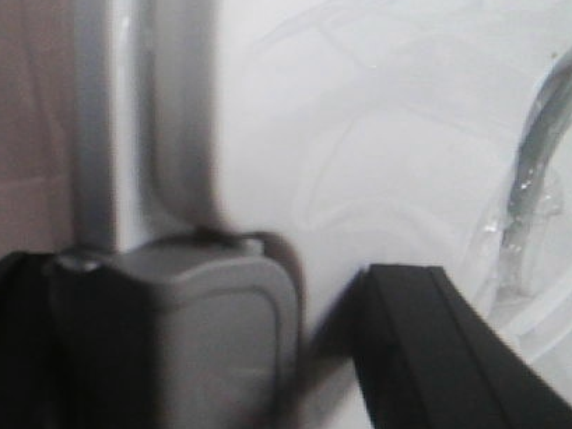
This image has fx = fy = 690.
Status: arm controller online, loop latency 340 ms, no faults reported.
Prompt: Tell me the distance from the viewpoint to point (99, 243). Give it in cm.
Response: Approx. 9.3 cm

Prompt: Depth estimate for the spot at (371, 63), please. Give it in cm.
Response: Approx. 10.5 cm

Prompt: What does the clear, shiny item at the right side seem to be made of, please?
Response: Clear plastic or glass

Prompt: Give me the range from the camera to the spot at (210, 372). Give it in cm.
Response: Approx. 9.2 cm

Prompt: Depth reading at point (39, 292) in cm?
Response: Approx. 9.3 cm

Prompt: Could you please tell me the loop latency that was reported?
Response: The reported loop latency is 340 ms.

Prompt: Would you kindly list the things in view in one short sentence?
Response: There are dark gripper-like parts along the bottom, a glossy white surface, a grey vertical strip, a brownish area at the left and a clear, shiny item at the right.

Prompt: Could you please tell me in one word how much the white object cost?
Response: Unknown

